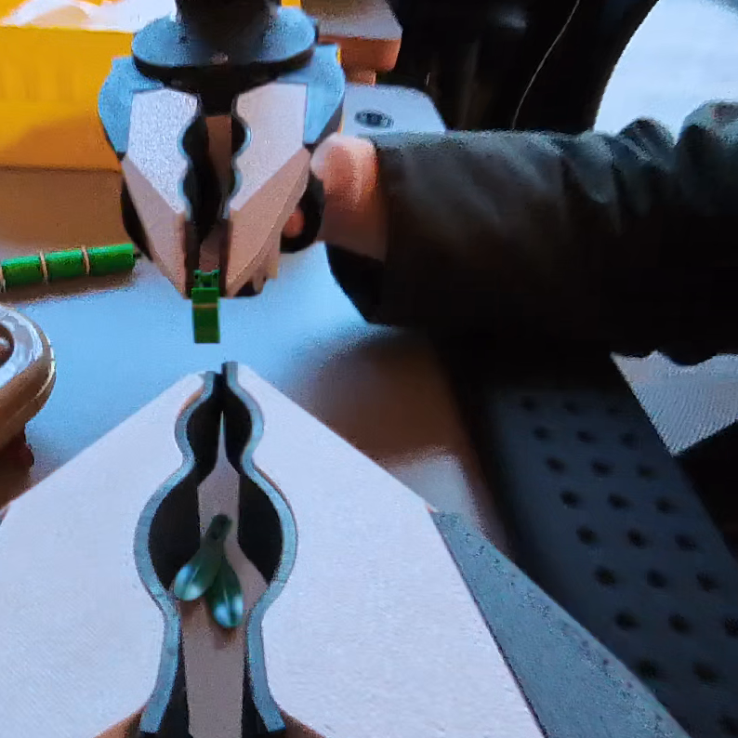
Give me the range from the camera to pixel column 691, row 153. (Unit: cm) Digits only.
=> 46.5
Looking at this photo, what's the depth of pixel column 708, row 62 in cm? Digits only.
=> 350.8
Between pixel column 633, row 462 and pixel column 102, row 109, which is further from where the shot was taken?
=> pixel column 633, row 462
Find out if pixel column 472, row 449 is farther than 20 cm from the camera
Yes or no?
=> Yes.
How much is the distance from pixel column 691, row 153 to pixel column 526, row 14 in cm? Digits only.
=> 89.9
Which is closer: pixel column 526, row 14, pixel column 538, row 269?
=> pixel column 538, row 269
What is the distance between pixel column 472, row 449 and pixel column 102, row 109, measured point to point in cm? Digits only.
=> 24.7
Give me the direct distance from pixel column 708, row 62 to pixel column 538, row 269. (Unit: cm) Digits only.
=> 351.3
